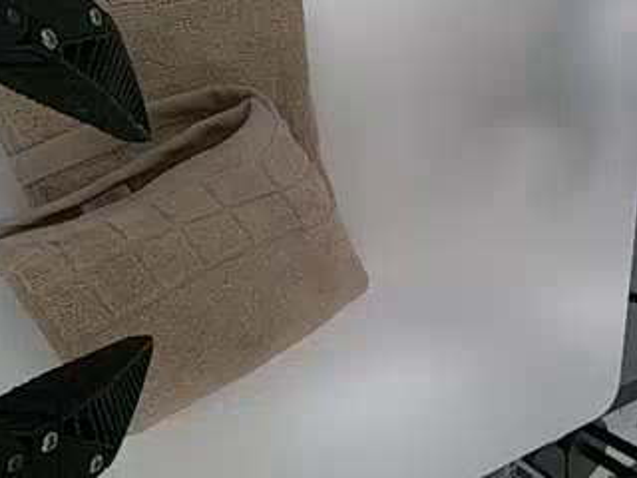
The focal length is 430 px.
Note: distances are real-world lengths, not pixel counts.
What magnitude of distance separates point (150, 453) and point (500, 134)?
0.374 m

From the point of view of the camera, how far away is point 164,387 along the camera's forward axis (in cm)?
26.8

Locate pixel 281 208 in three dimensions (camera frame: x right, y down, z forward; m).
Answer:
(-0.024, -0.020, 0.277)

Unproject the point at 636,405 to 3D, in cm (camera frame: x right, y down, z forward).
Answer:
(166.0, 87.0, 224.7)

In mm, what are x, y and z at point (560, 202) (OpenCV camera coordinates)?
(243, -37, 432)

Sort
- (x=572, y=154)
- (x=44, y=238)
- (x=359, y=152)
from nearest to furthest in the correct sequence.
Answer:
(x=44, y=238), (x=359, y=152), (x=572, y=154)

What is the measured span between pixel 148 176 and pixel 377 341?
0.220 meters

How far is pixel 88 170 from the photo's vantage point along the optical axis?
24.1 centimetres

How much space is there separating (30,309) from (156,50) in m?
0.159

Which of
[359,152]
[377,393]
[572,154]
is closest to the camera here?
[359,152]

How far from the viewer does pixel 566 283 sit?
0.458m

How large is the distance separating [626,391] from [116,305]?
2.667 meters

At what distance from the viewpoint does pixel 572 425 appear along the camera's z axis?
0.508 metres

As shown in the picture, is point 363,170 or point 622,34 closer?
point 363,170

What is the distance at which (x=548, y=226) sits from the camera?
0.430 metres

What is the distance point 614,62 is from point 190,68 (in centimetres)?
42.1

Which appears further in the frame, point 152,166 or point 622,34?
point 622,34

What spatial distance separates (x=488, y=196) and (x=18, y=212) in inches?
13.90

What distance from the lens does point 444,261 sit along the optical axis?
1.240 ft

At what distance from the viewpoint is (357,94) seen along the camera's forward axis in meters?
0.315

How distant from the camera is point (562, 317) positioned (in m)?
0.464

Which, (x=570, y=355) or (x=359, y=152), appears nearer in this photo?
(x=359, y=152)

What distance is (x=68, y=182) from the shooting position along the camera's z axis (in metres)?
0.238
